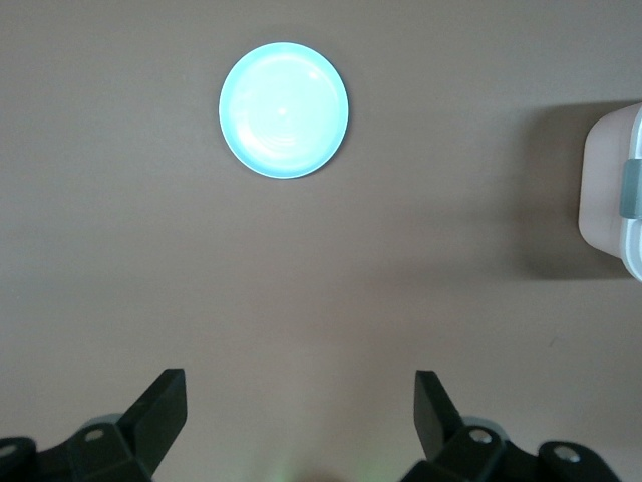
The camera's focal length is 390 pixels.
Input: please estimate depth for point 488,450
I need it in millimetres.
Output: 99
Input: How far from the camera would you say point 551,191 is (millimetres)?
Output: 570
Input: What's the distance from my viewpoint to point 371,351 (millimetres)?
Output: 631
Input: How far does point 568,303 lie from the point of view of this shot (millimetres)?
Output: 600
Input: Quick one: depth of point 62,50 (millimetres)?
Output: 568
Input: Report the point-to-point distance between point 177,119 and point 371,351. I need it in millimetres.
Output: 470
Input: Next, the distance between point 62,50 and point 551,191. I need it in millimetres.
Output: 749
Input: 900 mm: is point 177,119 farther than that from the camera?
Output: No.
